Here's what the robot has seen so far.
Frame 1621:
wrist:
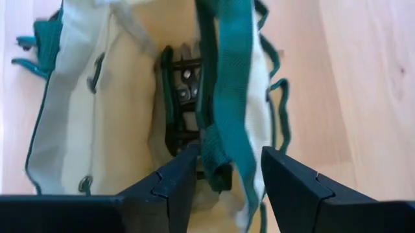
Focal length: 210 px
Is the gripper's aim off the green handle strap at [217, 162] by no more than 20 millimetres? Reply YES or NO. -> YES
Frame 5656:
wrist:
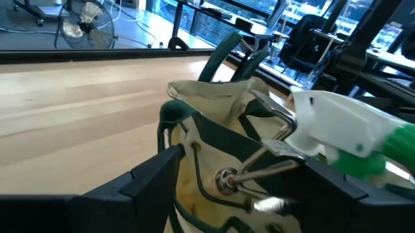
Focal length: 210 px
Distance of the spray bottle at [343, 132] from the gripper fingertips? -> approximately 65 millimetres
